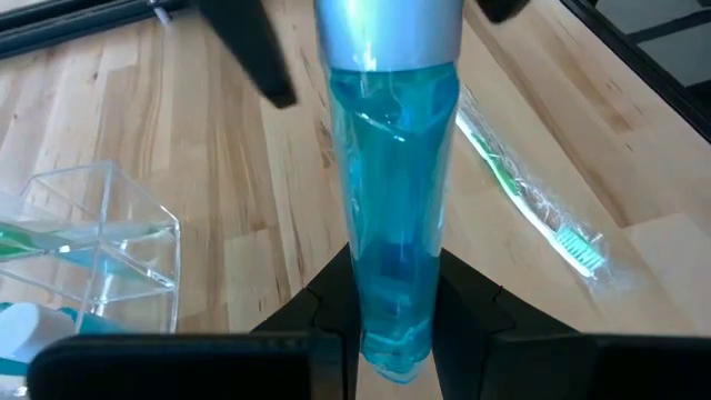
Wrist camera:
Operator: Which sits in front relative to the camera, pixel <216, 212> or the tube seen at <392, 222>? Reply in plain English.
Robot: The tube seen at <392, 222> is nearer.
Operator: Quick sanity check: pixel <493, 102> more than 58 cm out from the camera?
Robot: No.
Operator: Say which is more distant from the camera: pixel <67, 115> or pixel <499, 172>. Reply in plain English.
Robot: The farther one is pixel <67, 115>.
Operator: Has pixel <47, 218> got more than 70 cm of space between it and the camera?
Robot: No.
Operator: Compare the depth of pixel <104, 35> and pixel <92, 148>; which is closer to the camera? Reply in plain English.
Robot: It's pixel <92, 148>.
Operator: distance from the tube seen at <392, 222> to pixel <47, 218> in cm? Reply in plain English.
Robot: 37.2 cm
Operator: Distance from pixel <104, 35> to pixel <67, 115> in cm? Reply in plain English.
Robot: I get 13.7 cm.
